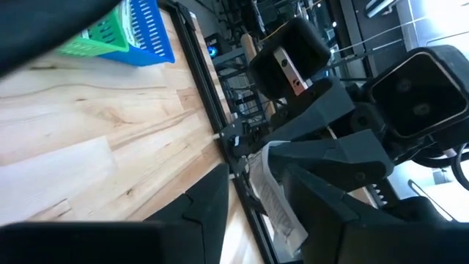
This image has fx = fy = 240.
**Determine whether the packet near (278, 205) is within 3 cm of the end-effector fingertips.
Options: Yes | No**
Yes

